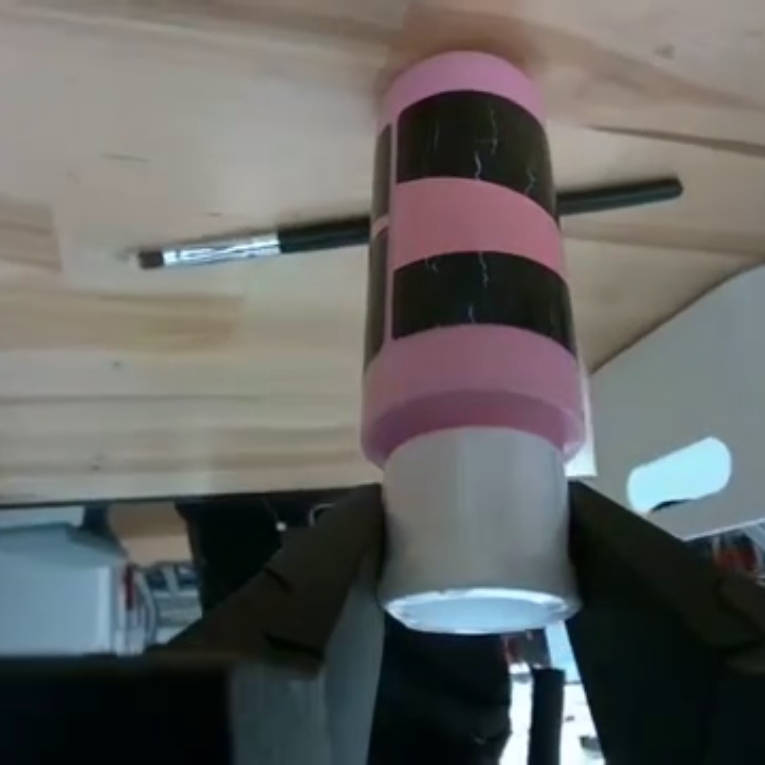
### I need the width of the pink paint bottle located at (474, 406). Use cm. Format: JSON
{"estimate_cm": 3.2}

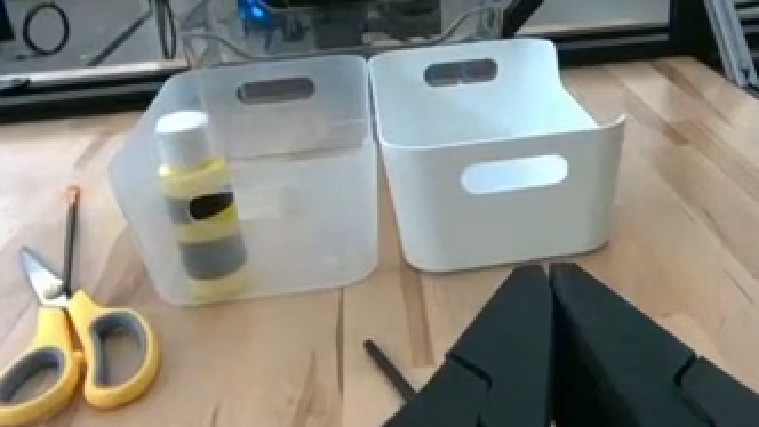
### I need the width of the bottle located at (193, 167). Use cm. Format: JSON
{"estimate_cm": 3.4}

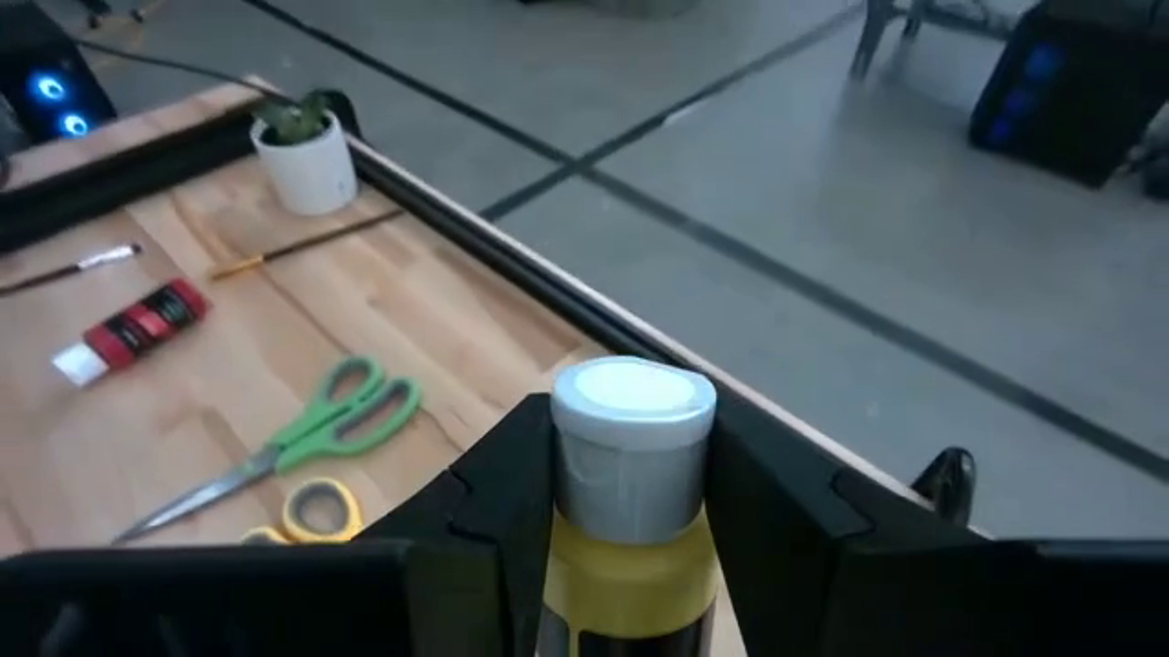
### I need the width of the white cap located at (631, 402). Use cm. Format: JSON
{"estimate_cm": 2.3}

